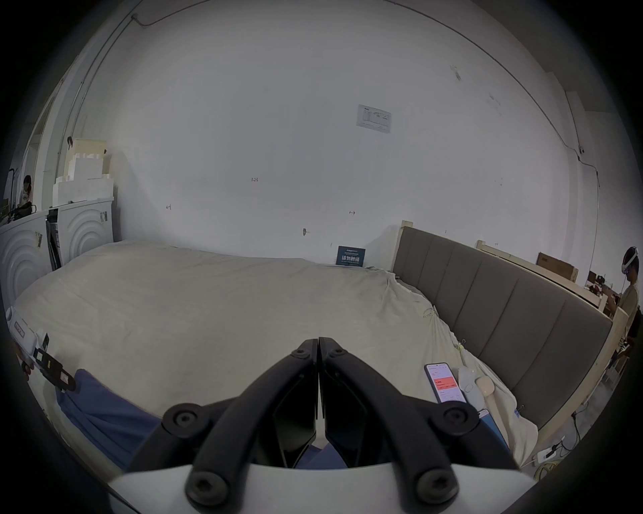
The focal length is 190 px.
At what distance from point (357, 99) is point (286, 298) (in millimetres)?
1222

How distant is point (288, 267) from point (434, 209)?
1057 millimetres

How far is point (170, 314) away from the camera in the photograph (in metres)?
0.440

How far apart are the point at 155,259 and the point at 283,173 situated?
880 mm

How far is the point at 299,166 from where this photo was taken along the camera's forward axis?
1.031 meters

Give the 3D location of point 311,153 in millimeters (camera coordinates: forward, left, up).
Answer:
(1012, 63, 613)

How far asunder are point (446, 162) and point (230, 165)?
1453 millimetres

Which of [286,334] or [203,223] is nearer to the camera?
[286,334]

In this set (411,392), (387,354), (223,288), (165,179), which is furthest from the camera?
(165,179)

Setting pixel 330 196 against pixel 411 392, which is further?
pixel 330 196

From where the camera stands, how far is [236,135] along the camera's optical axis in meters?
0.935

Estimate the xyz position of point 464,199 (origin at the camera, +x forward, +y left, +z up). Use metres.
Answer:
(1.145, -1.088, 0.440)

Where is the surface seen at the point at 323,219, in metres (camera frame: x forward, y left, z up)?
(1.133, -0.010, 0.231)

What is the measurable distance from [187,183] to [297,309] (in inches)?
43.52

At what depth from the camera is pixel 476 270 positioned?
1.601 ft

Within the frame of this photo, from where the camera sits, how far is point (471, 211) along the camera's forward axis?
117.5 centimetres

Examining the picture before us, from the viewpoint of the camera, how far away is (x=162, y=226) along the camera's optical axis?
1.043m

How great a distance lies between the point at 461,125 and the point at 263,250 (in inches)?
68.77

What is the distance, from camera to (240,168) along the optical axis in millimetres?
1001

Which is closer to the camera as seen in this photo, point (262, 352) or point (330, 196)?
point (262, 352)

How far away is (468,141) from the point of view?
3.291 ft

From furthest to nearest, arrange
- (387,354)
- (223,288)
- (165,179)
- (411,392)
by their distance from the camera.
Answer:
(165,179), (223,288), (387,354), (411,392)

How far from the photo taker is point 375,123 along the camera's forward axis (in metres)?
0.972
